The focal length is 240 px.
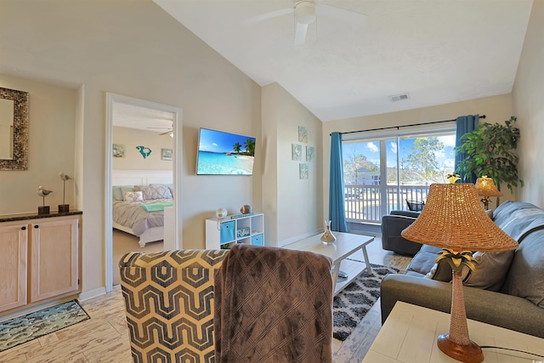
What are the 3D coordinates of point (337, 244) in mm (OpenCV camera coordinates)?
(748, 714, 2738)

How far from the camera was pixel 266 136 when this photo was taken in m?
4.29

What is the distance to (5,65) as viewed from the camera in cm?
210

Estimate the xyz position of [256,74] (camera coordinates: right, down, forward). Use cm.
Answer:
(-27, -181, 408)

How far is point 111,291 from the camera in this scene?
261 centimetres

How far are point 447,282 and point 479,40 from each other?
9.84ft

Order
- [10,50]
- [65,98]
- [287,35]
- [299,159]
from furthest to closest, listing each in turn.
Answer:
1. [299,159]
2. [287,35]
3. [65,98]
4. [10,50]

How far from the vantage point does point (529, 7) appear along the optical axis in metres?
2.34

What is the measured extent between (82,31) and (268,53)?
2.18 metres

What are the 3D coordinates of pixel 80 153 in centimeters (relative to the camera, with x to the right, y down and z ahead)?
(-199, -29, 251)

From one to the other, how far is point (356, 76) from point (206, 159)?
8.65 feet

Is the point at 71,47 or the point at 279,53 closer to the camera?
the point at 71,47

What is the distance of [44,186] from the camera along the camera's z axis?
8.16 feet

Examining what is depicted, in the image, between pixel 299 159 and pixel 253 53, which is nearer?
pixel 253 53

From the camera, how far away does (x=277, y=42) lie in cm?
325

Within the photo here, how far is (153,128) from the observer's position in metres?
6.18

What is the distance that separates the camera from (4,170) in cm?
225

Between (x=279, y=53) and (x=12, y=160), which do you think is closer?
(x=12, y=160)

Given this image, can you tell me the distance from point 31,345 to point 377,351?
2.41 meters

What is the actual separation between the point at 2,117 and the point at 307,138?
166 inches

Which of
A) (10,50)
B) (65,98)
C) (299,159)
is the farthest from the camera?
(299,159)

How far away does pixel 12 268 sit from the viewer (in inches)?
81.7

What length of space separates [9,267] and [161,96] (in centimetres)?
223
